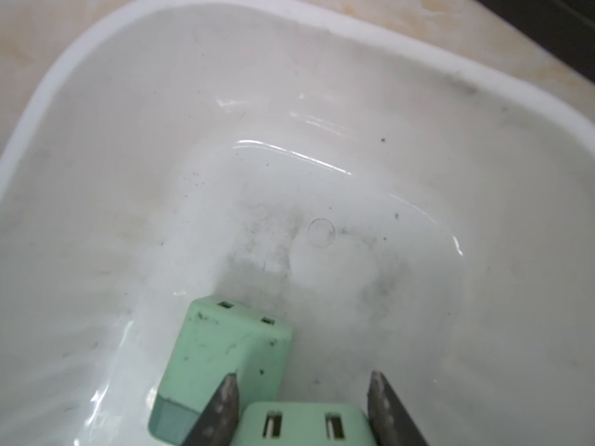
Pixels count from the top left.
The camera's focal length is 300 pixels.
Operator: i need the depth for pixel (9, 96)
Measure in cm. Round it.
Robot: Estimated at 16 centimeters.
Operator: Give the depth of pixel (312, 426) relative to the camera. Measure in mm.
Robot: Close to 76 millimeters.
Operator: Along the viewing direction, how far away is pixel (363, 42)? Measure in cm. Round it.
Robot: Around 8 centimeters.
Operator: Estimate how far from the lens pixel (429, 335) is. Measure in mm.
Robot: That's 126 millimeters.
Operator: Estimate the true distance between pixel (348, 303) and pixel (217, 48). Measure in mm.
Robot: 102 millimeters or so.
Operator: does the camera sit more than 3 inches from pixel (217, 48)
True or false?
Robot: True.
